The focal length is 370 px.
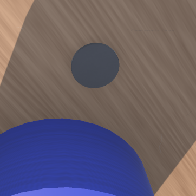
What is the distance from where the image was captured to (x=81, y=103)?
176mm

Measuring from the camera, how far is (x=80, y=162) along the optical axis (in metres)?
0.152

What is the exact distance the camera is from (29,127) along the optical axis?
0.567 ft

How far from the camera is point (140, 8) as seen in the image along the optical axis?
0.157 meters

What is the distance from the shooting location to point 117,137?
0.605ft

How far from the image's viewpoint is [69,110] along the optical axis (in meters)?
0.177

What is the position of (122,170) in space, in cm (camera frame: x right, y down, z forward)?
(1.0, 3.1, 16.0)

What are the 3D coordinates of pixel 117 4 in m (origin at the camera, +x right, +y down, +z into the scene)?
(0.008, -0.039, 0.154)

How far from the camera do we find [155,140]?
0.192 m

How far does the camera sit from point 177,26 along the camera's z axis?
0.163 metres

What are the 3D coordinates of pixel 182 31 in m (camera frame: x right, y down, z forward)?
(0.037, -0.029, 0.164)

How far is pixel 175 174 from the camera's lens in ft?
0.671
